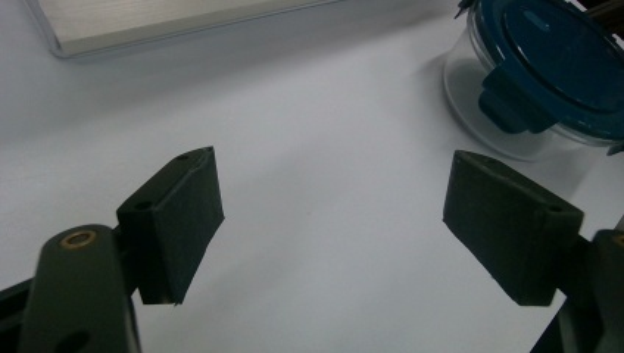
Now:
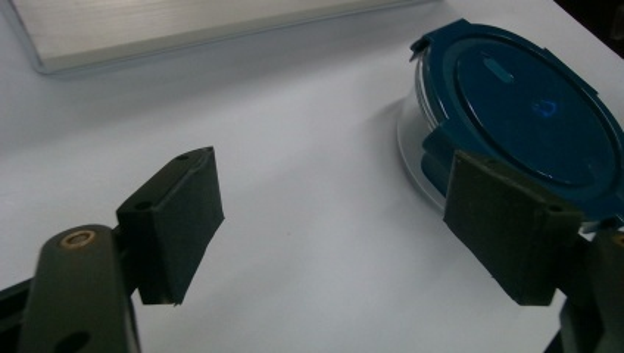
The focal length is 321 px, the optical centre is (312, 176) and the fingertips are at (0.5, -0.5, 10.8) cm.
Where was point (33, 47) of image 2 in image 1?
[50, 30]
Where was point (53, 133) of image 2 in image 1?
[74, 117]
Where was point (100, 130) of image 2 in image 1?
[119, 114]
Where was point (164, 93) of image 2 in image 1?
[179, 77]
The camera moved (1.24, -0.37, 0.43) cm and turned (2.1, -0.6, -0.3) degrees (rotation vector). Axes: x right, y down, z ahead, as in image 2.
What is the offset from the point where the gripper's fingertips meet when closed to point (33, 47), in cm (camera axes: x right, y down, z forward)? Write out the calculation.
In image 1: (50, 30)
Lens distortion: small
Corrected for the turn = (50, 30) rotated by (-2.1, 0.6, 0.3) degrees = (60, 44)
Parallax in x = 60 - 33 = 27 px
Pixels from centre = 60 - 312 = -252 px
Depth = (focal length * move right - pixels from centre * move ahead) / parallax = (321 * 1.24 - (-252) * 0.43) / 27 = (398.04 - (-108.36)) / 27 = 506.4 / 27 = 18.8 cm
Right of the camera: about -16.5 cm
Down from the camera: about -7.6 cm
Offset = (right, down, depth) - fingertips = (-16.5, -7.6, 18.8) - (0.5, -0.5, 10.8) = (-17.0, -7.1, 8.0) cm
Between the fingers? no
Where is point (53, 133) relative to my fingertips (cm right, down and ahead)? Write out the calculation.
In image 1: (74, 117)
Lens distortion: small
Corrected for the turn = (74, 117) rotated by (-2.1, 0.6, 0.3) degrees = (81, 128)
Parallax in x = 81 - 53 = 28 px
Pixels from centre = 81 - 312 = -231 px
Depth = (focal length * move right - pixels from centre * move ahead) / parallax = (321 * 1.24 - (-231) * 0.43) / 28 = (398.04 - (-99.33)) / 28 = 497.37 / 28 = 17.8 cm
Right of the camera: about -14.5 cm
Down from the camera: about -2.5 cm
Offset = (right, down, depth) - fingertips = (-14.5, -2.5, 17.8) - (0.5, -0.5, 10.8) = (-15.0, -2.0, 7.0) cm
Between the fingers? no
